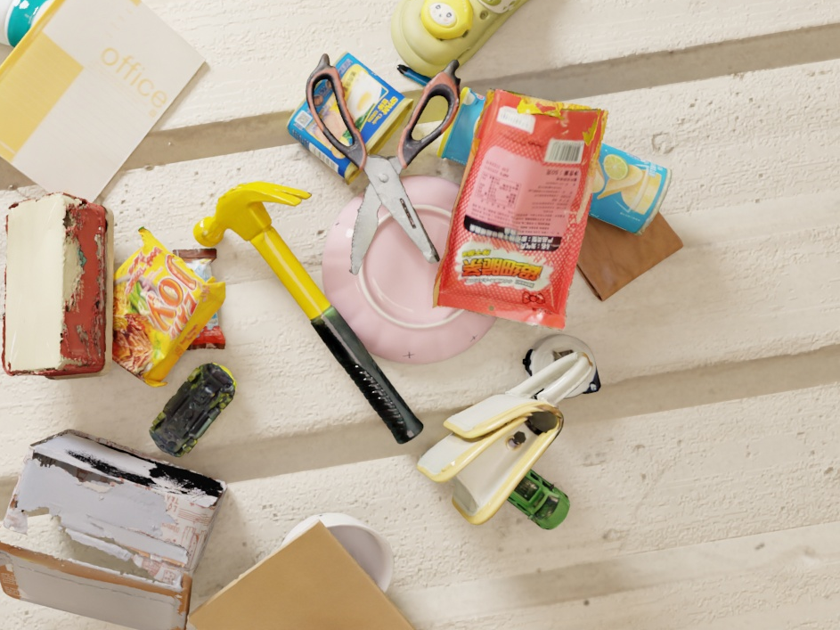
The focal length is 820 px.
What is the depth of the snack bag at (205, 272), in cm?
81.7
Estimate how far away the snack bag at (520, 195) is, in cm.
74.3
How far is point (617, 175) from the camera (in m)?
0.754
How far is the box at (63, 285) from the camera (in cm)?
76.8
